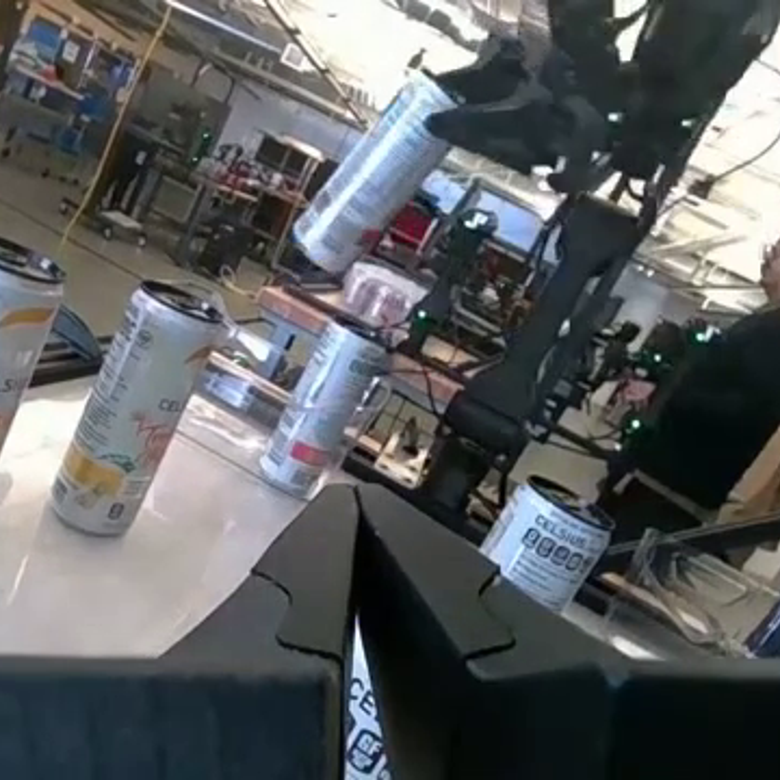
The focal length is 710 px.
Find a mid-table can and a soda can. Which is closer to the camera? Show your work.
Mid-table can: at (347, 365), depth ≈ 62.1 cm
Soda can: at (544, 544), depth ≈ 38.7 cm
Depths: 38.7 < 62.1
Closer: soda can
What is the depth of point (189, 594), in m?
0.433
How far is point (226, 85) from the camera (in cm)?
444.8
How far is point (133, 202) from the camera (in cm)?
456.9
